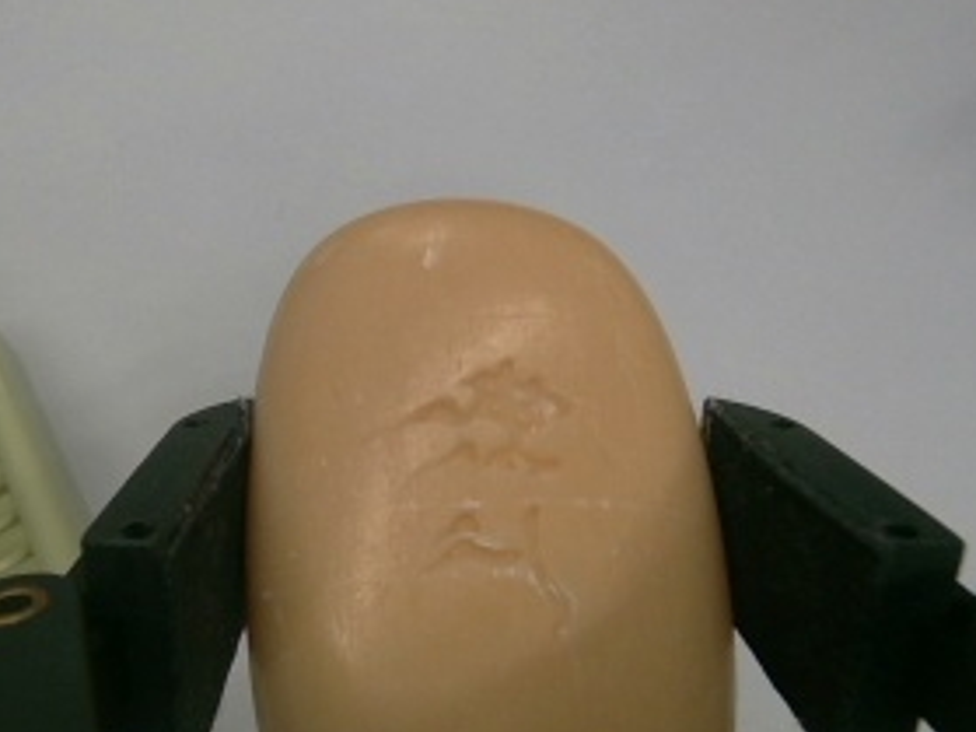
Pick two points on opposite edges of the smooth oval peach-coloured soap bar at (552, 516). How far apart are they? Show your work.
Actual size ≈ 5.2 cm
Endpoints: (253, 516), (715, 516)
Apparent size = 715 - 253 = 462 px
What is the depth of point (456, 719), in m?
0.071
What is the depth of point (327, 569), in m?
0.078
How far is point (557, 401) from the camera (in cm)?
8.5
